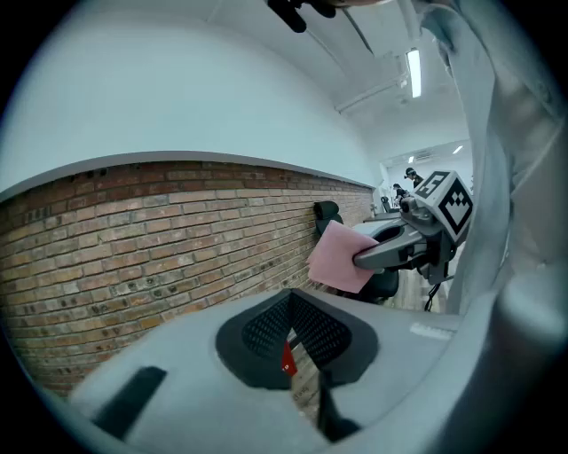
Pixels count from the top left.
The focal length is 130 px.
Which of these two is further from the camera: the spot at pixel 356,154, the spot at pixel 301,101?
Answer: The spot at pixel 356,154
Which of these two is further from the camera: the spot at pixel 360,184, the cloth @ 342,258?
Answer: The spot at pixel 360,184
Which of these two is further from the camera: the spot at pixel 388,200, the spot at pixel 362,173?
Answer: The spot at pixel 388,200
